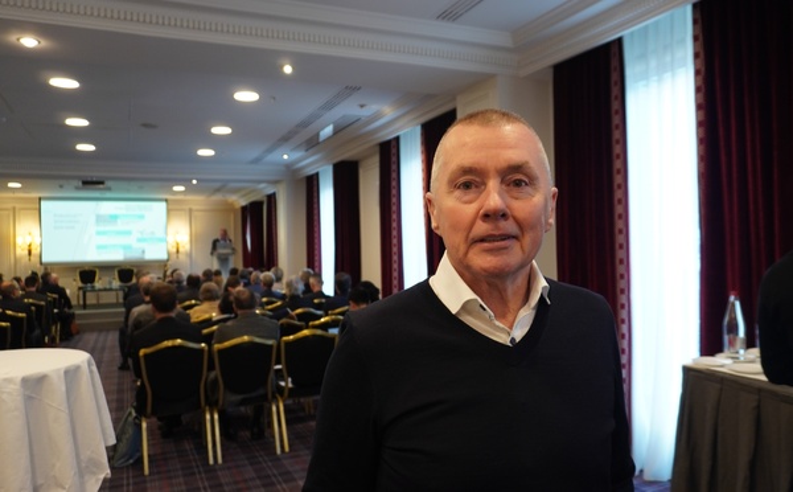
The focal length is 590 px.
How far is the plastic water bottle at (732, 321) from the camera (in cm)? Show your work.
Edges: (732, 290), (735, 358)
Real span ≈ 35.5 cm
Span in pixels = √((735 − 732)² + (358 − 290)²) = 68 px
Distance from the camera = focal length × real span ÷ span in pixels = 590 × 35.5 ÷ 68 = 308.0 cm
